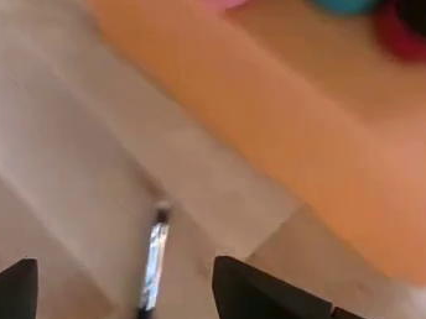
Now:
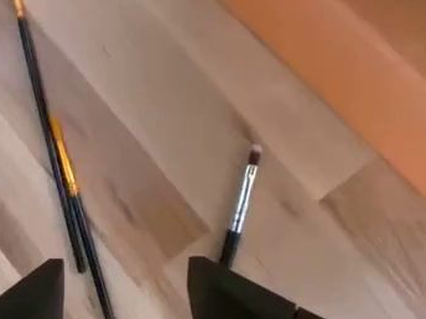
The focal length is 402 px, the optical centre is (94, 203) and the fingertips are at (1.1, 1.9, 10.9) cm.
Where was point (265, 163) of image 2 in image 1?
[176, 220]
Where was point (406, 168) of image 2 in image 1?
[332, 217]
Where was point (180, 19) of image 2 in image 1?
[70, 64]
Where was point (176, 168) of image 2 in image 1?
[73, 233]
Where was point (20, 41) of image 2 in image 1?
out of view
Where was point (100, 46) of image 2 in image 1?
out of view
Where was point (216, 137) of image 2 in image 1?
[116, 194]
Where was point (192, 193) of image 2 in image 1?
[94, 263]
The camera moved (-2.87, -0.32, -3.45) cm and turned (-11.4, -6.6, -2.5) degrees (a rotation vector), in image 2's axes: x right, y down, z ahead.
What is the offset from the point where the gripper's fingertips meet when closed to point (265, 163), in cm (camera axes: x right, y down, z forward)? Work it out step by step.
In image 1: (176, 220)
Lens distortion: small
With the camera's turn undone = (176, 220) rotated by (11.4, 6.6, 2.5) degrees = (228, 143)
Parallax in x = 228 - 265 = -37 px
Pixels from centre = 228 - 94 = 134 px
Depth = (focal length * move right - pixels from centre * move ahead) / parallax = (402 * (-2.87) - 134 * (-3.45)) / (-37) = (-1153.74 - (-462.3)) / (-37) = -691.44 / (-37) = 18.7 cm
Right of the camera = (x - centre x) * depth / focal length = (265 - 94) * 18.7 / 402 = 8.0 cm
Down from the camera = (y - centre y) * depth / focal length = (163 - 203) * 18.7 / 402 = -1.9 cm
From the fingertips = (right, down, depth) - fingertips = (8.0, -1.9, 18.7) - (1.1, 1.9, 10.9) = (6.9, -3.8, 7.8) cm
Would the fingertips close on that exact spot? no
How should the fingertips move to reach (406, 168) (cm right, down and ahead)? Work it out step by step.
In image 1: (332, 217)
Lens distortion: small
With the camera's turn undone = (332, 217) rotated by (11.4, 6.6, 2.5) degrees = (403, 147)
Parallax in y = 147 - 168 = -21 px
Pixels from centre = 147 - 203 = -56 px
Depth = (focal length * move down - pixels from centre * move ahead) / parallax = (402 * (-0.32) - (-56) * (-3.45)) / (-21) = (-128.64 - 193.2) / (-21) = -321.84 / (-21) = 15.3 cm
Right of the camera = (x - centre x) * depth / focal length = (406 - 94) * 15.3 / 402 = 11.9 cm
Down from the camera = (y - centre y) * depth / focal length = (168 - 203) * 15.3 / 402 = -1.3 cm
From the fingertips = (right, down, depth) - fingertips = (11.9, -1.3, 15.3) - (1.1, 1.9, 10.9) = (10.8, -3.2, 4.4) cm
Would the fingertips close on that exact spot? no
